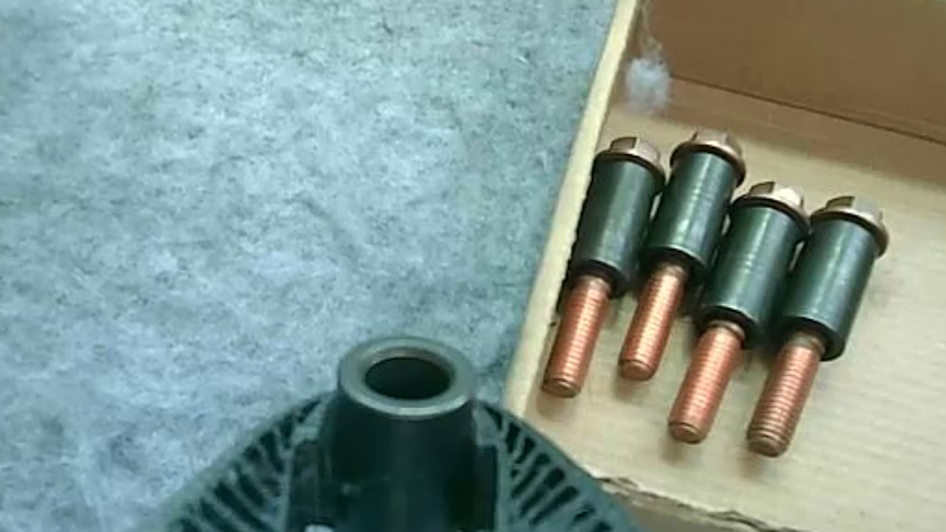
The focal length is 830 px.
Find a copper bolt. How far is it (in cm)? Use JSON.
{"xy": [718, 347], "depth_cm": 20.1}
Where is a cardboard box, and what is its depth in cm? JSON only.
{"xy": [856, 88], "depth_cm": 24.8}
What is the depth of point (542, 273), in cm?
16.3
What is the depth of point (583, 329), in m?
0.203
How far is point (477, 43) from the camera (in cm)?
26.9
